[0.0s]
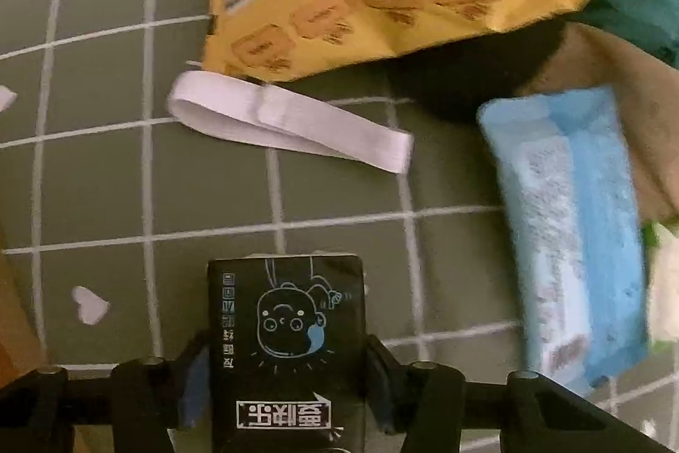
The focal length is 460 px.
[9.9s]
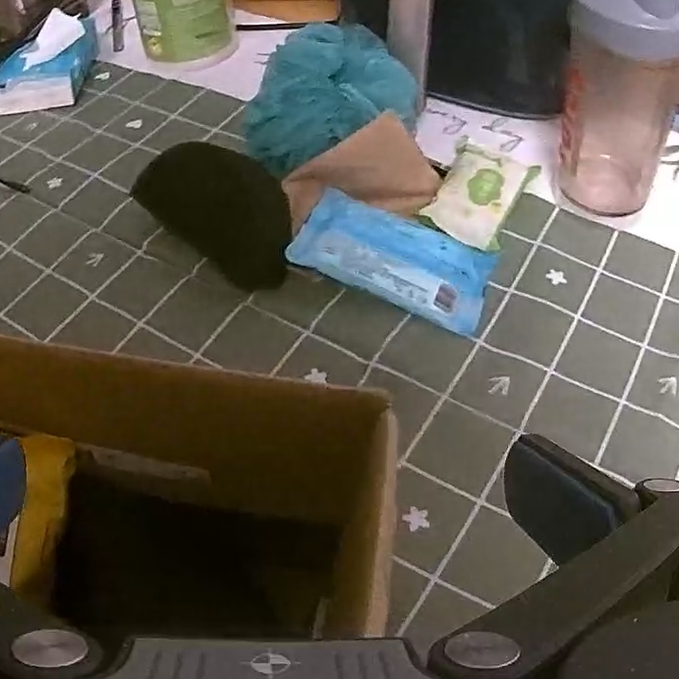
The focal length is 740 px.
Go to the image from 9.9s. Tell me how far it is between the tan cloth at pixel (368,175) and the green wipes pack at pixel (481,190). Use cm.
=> about 7.8 cm
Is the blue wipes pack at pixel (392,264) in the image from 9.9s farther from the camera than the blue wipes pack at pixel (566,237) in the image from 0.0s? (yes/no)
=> yes
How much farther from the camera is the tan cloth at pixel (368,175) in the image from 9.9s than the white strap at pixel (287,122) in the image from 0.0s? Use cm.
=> 32.6 cm
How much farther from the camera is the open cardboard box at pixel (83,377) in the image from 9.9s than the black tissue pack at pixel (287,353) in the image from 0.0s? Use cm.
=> 11.9 cm
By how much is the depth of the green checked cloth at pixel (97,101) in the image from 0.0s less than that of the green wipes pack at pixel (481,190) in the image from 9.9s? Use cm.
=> 31.7 cm
